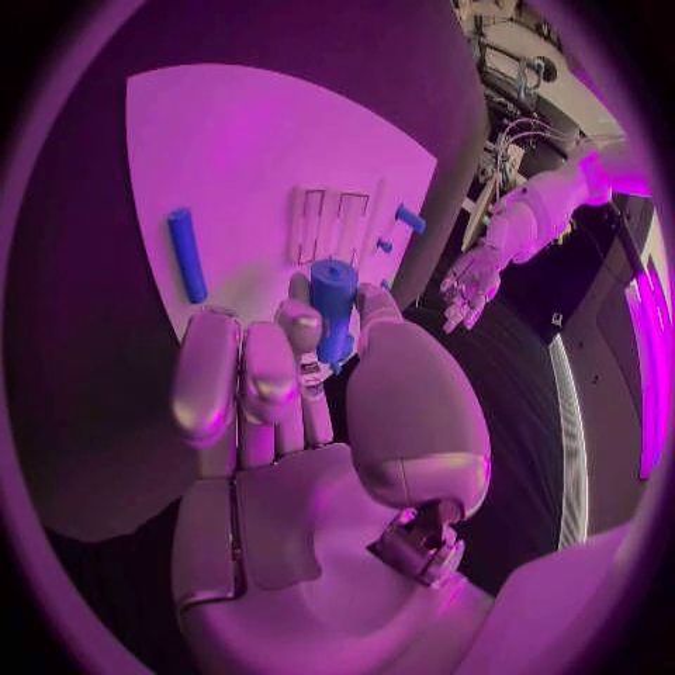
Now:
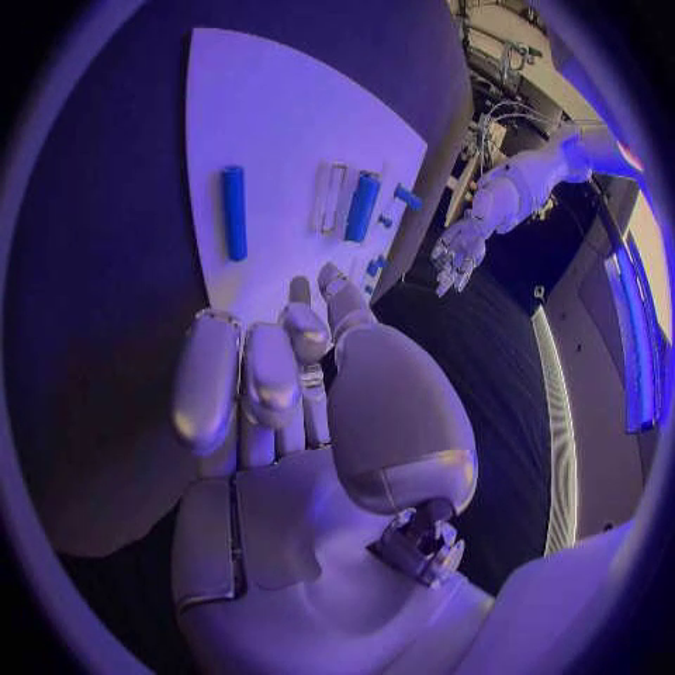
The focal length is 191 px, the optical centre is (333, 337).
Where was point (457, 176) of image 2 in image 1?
[475, 198]
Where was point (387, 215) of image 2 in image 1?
[387, 240]
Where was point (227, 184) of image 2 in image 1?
[174, 231]
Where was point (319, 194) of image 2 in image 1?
[294, 224]
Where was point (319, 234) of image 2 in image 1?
[297, 265]
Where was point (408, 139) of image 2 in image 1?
[414, 155]
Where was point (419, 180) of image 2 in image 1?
[428, 201]
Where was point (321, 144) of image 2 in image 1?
[290, 168]
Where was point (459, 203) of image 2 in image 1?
[476, 226]
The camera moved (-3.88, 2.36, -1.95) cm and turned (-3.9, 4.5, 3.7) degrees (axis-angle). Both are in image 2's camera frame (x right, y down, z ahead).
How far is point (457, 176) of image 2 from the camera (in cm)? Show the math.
Same point in image 1: (475, 198)
Lens distortion: too large to triangulate
Depth by eye ≈ 117.0 cm
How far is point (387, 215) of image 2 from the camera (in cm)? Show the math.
Same point in image 1: (387, 240)
Lens distortion: too large to triangulate
Depth by eye ≈ 31.4 cm
